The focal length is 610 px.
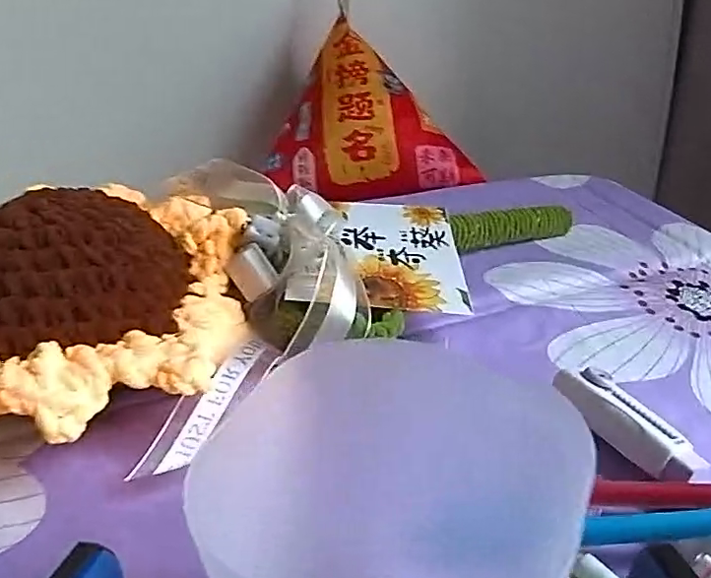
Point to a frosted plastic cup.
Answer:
[390,551]

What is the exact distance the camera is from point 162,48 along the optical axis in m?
0.53

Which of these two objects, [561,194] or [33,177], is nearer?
[561,194]

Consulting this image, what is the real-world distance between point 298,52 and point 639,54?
51.2cm

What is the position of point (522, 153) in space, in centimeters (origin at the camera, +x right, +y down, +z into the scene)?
(21.9, -18.6, 77.3)

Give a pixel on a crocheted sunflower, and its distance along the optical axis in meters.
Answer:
(54,316), 0.225 meters

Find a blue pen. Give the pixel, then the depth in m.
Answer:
(686,525), 0.174 m

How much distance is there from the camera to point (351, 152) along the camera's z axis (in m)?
0.51

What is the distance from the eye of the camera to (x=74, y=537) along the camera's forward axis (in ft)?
0.64

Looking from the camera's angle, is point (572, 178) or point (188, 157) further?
point (188, 157)

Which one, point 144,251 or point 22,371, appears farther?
point 144,251

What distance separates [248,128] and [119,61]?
154 mm

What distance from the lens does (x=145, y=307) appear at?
0.25 m

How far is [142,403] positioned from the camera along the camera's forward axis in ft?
0.85

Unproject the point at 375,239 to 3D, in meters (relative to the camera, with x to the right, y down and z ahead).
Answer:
(0.011, -0.028, 0.337)

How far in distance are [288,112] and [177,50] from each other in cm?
13.7

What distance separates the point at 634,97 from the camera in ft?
2.66

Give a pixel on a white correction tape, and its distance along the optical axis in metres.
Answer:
(635, 420), 0.219 metres

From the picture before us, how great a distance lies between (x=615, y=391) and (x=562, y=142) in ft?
2.06

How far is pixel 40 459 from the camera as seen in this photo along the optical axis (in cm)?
23.1

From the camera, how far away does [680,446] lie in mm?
207
